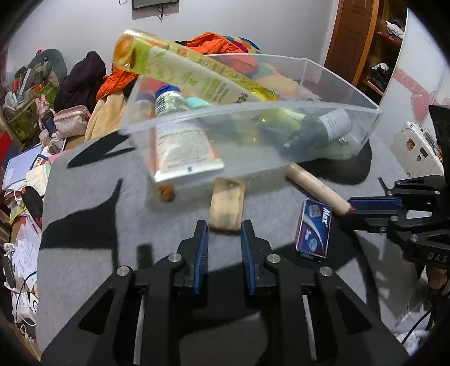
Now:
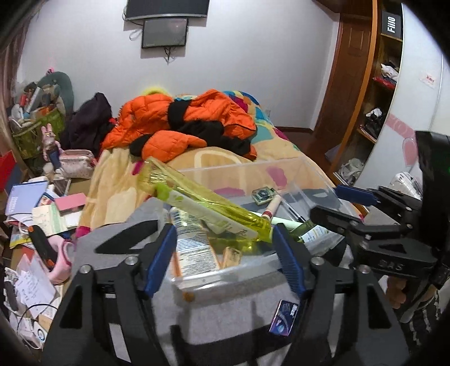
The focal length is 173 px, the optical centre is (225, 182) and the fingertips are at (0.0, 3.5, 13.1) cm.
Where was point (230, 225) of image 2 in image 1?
[225, 87]
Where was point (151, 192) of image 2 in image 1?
[128, 61]
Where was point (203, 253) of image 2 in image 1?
[190, 135]
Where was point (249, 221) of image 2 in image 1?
[249, 85]
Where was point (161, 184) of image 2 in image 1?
[140, 42]
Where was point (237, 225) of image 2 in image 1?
[234, 87]
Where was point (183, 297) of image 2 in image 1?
[158, 194]
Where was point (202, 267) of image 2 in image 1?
[188, 151]
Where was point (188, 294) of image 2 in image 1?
[166, 190]
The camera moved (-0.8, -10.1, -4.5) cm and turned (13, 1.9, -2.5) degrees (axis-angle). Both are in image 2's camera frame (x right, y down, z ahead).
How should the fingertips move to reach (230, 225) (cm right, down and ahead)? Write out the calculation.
Match in image 1: (225, 87)
Lens distortion: too large to triangulate
Depth by eye ≈ 19.9 cm
Right of the camera ≈ 0.6 cm
Down from the camera ≈ 5.2 cm
From the fingertips = (right, down, depth) - fingertips = (0.6, 5.2, 19.9) - (0.0, 3.5, 13.1) = (0.6, 1.7, 6.8) cm
If I closed now, would that point be between the fingertips? no
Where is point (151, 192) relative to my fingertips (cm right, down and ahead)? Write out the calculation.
Match in image 1: (128, 61)
Lens distortion: too large to triangulate
Depth by eye ≈ 17.6 cm
Right of the camera ≈ -8.0 cm
Down from the camera ≈ 1.2 cm
From the fingertips = (right, down, depth) - fingertips = (-8.0, 1.2, 17.6) - (0.0, 3.5, 13.1) = (-8.0, -2.3, 4.5) cm
If I closed now, would that point be between the fingertips? no
